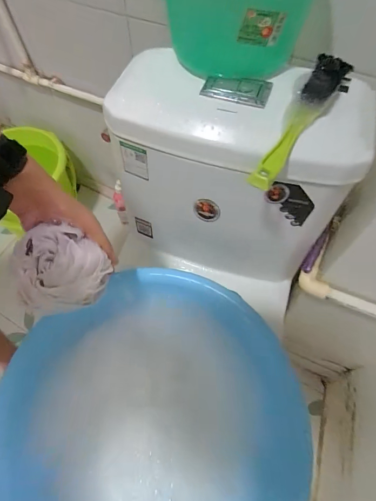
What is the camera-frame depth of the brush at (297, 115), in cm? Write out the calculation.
Edges: (340, 58), (261, 190)
Actual size parallel to the image plane ≈ 17.4 cm
Apparent size = √((340 − 261)² + (190 − 58)²) = 154 px
Focal length ≈ 310 px
Depth = focal length × actual size ÷ apparent size = 310 × 17.4 ÷ 154 = 35.0 cm
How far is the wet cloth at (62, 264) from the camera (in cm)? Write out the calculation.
Edges: (12, 269), (113, 269)
Actual size parallel to the image plane ≈ 11.7 cm
Apparent size = 113 − 12 = 101 px
Depth = focal length × actual size ÷ apparent size = 310 × 11.7 ÷ 101 = 35.9 cm
